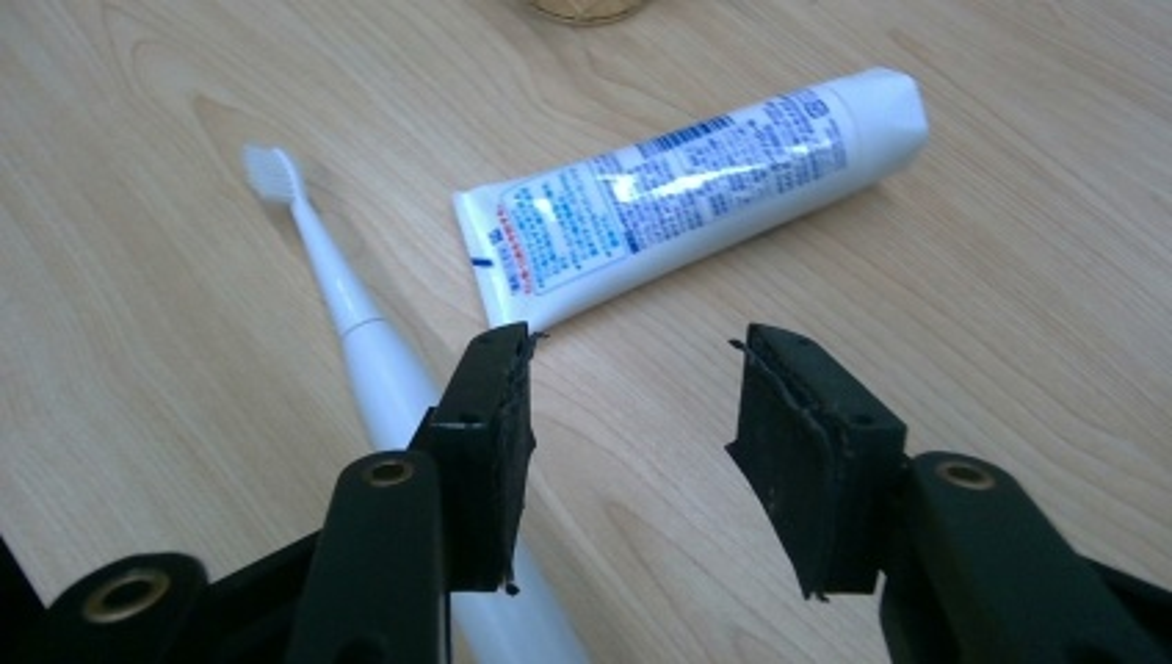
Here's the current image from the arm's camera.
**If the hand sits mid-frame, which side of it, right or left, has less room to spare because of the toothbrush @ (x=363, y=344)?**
left

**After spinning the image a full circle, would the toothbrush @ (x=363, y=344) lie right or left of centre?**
left

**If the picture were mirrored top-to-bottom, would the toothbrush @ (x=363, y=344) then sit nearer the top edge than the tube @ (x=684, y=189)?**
yes

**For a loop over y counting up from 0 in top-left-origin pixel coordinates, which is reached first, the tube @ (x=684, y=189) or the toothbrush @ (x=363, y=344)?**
the tube

